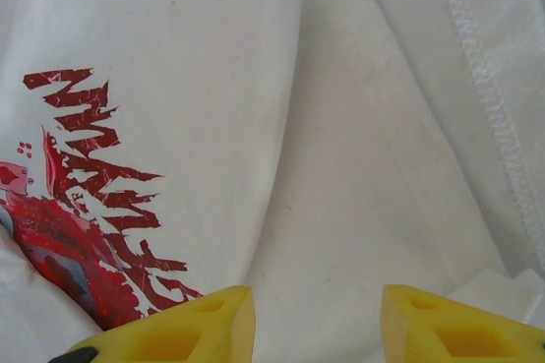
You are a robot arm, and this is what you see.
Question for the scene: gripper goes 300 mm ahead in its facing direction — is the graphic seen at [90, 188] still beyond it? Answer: No
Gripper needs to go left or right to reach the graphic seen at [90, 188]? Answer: Left, that's it.
